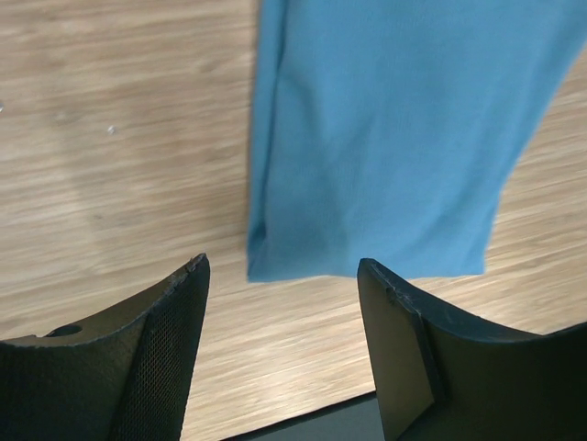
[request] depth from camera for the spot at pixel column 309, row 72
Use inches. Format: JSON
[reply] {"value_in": 6.6}
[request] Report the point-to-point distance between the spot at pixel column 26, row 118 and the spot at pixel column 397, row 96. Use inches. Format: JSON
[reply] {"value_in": 6.7}
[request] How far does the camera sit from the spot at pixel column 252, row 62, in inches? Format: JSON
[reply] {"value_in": 6.7}
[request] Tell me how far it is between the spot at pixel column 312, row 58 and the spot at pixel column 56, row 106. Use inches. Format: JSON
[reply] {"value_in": 4.6}
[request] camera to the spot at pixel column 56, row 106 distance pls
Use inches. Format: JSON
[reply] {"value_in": 6.2}
